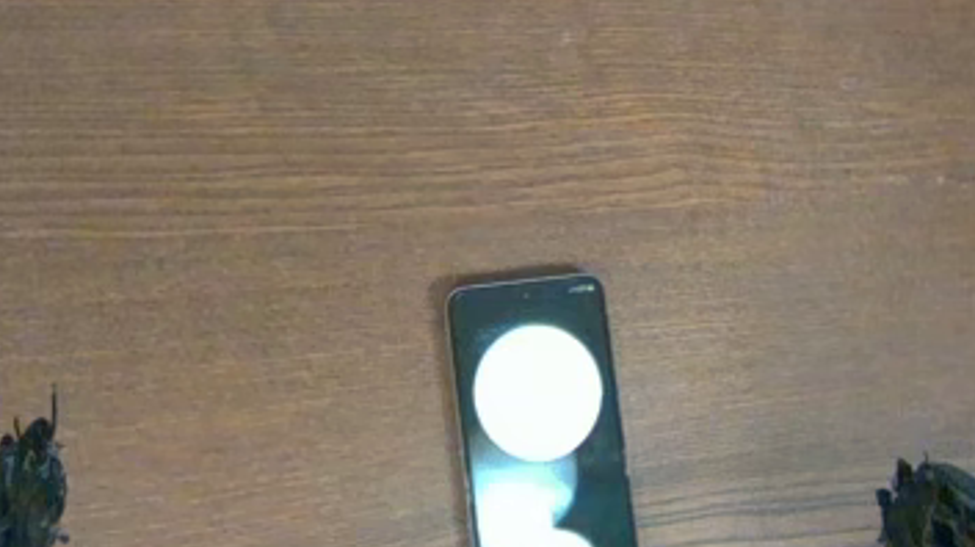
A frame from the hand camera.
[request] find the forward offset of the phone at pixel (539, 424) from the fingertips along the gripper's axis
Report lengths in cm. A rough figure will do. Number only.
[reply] 23
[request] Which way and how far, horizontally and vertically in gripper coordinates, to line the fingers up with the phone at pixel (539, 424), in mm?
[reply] right 21 / down 187
